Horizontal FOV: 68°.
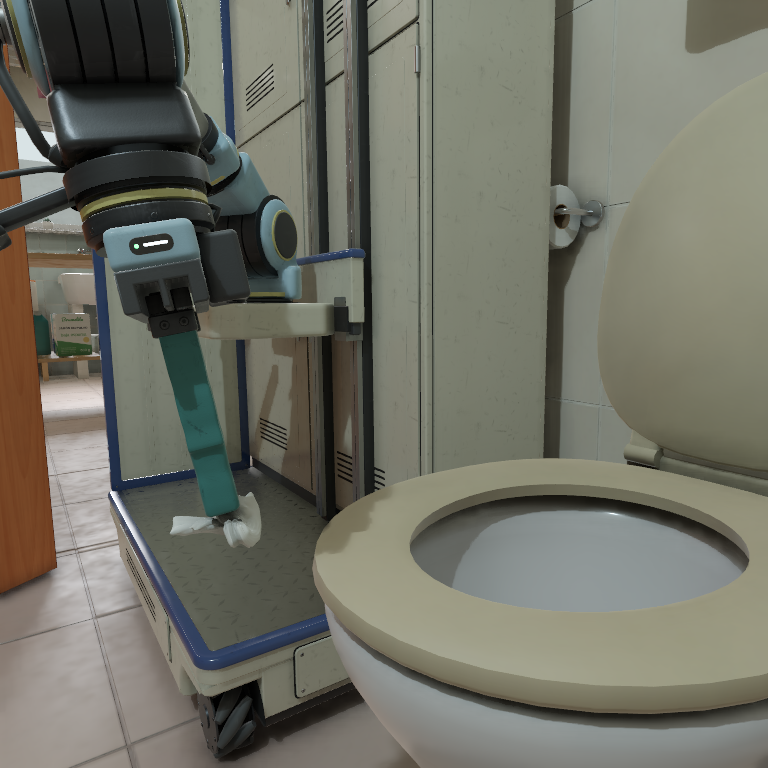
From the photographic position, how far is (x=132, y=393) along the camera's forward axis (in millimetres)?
1284

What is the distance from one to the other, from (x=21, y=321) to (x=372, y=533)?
3.491ft

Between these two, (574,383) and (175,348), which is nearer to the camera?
(175,348)

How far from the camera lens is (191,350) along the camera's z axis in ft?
0.950

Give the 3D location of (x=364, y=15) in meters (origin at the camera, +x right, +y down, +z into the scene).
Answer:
(-0.029, -0.544, 0.837)

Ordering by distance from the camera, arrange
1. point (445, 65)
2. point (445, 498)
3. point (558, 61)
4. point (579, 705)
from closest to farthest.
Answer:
point (579, 705)
point (445, 498)
point (445, 65)
point (558, 61)

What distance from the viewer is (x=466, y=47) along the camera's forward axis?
778 millimetres

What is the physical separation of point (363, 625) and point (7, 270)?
3.785 ft

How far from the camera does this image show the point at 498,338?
87.0 centimetres

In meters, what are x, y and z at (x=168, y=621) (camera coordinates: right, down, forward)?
(-0.305, 0.336, 0.801)

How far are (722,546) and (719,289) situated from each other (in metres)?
0.242

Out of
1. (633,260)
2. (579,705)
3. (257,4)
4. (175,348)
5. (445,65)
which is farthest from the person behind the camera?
(257,4)

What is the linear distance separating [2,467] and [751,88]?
133.2 centimetres

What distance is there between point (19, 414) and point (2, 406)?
0.127ft

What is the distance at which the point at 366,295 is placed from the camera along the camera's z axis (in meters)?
0.890

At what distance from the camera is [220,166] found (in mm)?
720

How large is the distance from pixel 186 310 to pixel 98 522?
147.1 cm

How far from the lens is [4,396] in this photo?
112.4cm

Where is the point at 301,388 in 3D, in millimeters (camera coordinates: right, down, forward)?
(-168, 9, 1152)

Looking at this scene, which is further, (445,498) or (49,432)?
(49,432)

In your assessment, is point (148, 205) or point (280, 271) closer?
point (148, 205)

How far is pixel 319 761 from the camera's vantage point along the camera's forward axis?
0.715 meters

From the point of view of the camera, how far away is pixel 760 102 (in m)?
0.534
